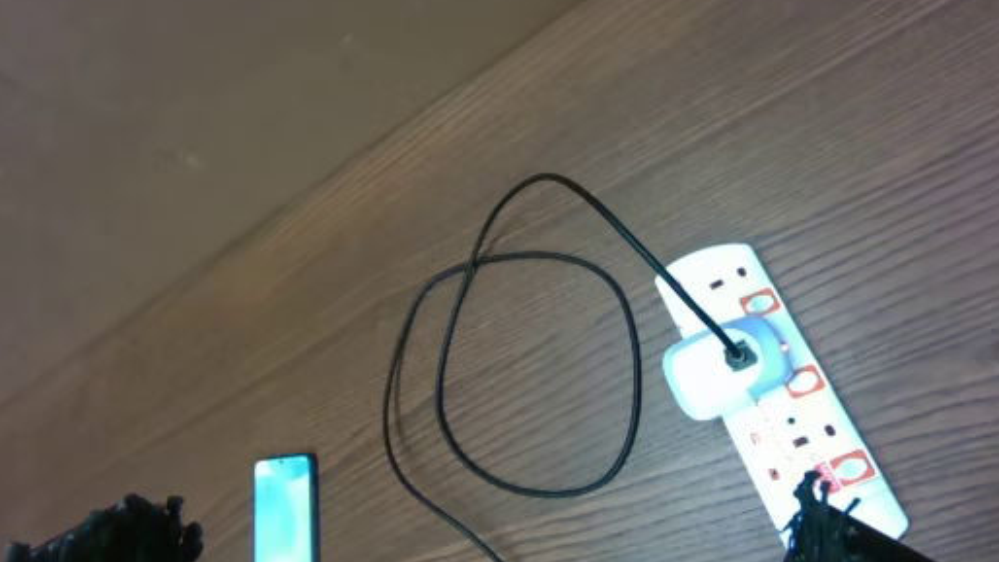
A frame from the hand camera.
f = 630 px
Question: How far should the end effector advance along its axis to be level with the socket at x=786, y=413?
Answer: around 24.6 centimetres

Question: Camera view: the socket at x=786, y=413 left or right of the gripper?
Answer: right

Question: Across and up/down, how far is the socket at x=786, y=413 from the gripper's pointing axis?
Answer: right: 17.7 centimetres and down: 14.6 centimetres

